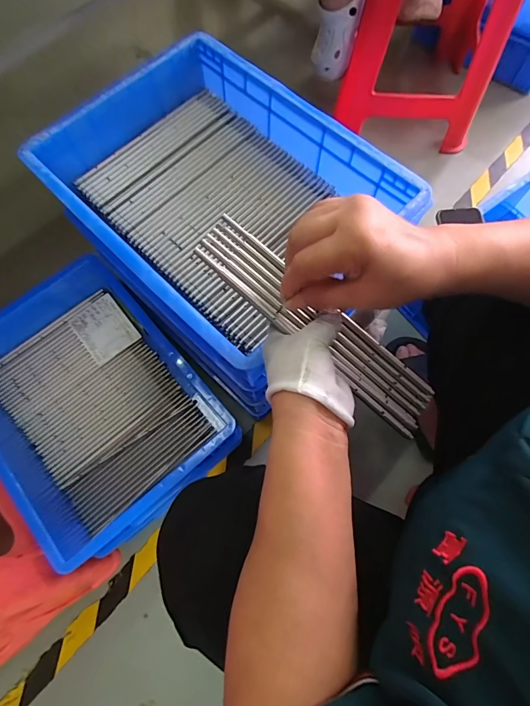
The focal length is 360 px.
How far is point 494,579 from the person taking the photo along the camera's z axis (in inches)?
6.52

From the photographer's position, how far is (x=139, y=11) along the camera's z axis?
1.048 m

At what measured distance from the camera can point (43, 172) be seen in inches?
16.74

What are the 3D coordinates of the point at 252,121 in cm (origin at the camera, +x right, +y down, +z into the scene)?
(-1.9, -33.8, 52.7)

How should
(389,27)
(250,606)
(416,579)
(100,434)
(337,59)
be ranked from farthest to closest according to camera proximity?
(337,59) > (389,27) > (100,434) > (250,606) > (416,579)

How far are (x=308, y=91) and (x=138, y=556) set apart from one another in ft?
4.138

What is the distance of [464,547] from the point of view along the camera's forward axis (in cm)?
19.3

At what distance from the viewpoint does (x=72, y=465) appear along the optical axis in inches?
23.73

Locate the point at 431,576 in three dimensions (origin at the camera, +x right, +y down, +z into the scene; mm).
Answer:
(92, 124, 200)

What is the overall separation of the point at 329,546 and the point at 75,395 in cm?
55.1

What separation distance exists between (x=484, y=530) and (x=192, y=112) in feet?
1.989

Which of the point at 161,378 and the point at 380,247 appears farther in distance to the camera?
the point at 161,378

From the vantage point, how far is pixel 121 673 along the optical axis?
0.608m

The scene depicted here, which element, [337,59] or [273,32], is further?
[273,32]

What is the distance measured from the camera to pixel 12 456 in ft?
1.850

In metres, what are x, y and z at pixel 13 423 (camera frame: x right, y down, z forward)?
(-0.423, 0.119, 0.608)

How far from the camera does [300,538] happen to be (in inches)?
9.40

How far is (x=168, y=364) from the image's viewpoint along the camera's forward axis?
659mm

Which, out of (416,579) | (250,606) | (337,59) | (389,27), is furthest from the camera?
(337,59)

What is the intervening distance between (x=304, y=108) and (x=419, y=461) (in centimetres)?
62.3

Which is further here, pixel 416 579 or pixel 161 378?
pixel 161 378

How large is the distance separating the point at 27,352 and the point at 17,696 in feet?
1.904

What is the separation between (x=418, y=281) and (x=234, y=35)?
1686 millimetres
